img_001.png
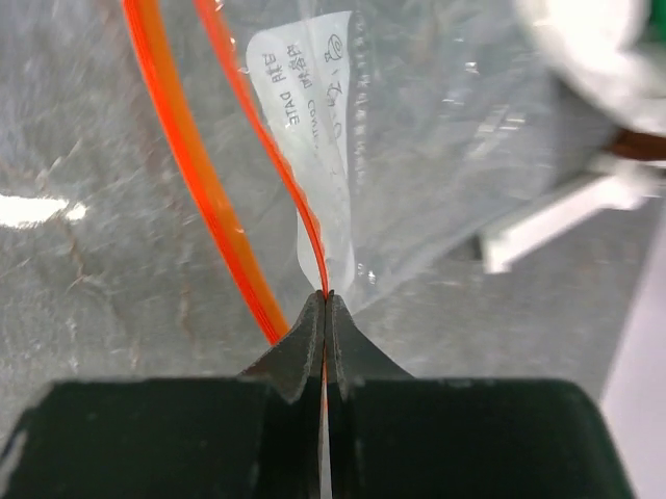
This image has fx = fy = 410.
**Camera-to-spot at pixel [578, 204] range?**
35.1 centimetres.

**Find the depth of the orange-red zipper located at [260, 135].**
22.3 centimetres.

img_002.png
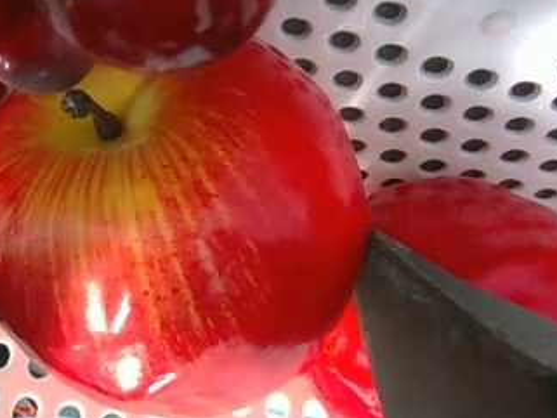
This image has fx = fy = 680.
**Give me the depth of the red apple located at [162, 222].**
10.6 centimetres.

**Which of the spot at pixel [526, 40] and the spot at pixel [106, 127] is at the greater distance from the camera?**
The spot at pixel [526, 40].

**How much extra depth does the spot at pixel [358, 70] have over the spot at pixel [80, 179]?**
6.0 centimetres.

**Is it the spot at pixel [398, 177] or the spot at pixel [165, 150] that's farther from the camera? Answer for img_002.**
The spot at pixel [398, 177].

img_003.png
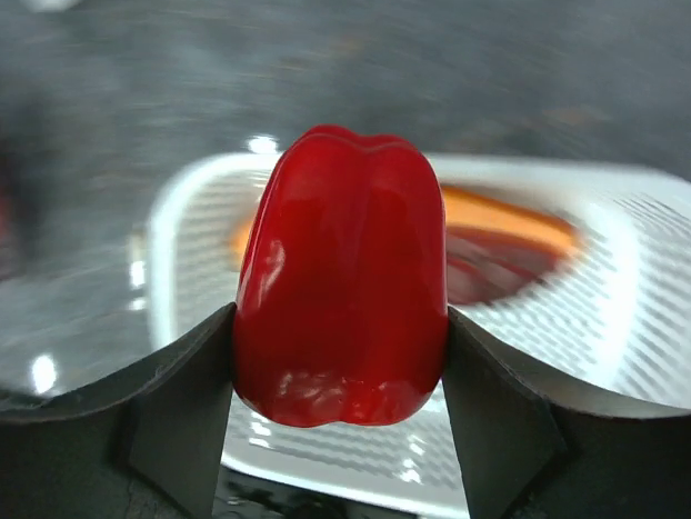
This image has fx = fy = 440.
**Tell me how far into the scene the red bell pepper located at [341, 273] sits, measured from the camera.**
11.9 centimetres.

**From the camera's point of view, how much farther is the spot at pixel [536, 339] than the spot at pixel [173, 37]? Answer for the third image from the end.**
22.4 centimetres.

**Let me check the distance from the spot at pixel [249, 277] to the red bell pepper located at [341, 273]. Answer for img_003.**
2.6 centimetres.

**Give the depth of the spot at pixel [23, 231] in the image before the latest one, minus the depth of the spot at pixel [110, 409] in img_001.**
7.5 centimetres.

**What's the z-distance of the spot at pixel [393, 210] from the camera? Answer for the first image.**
28.1 centimetres.

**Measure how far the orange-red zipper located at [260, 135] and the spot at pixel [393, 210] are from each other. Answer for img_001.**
10.7 centimetres.

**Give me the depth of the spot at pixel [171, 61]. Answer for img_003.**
35.1 centimetres.

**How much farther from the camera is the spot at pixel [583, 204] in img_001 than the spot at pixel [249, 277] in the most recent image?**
23.2 centimetres.

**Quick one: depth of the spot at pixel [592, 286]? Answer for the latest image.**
30.6 centimetres.

